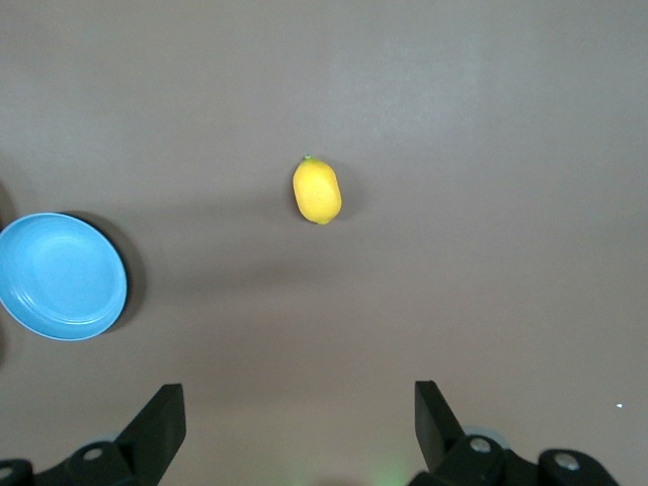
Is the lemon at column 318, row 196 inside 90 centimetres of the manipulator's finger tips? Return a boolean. True
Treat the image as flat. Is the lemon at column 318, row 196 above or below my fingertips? Above
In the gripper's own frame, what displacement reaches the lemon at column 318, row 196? 0.4 centimetres to the right, 8.1 centimetres up, 35.2 centimetres forward
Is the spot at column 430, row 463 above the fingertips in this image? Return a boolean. False
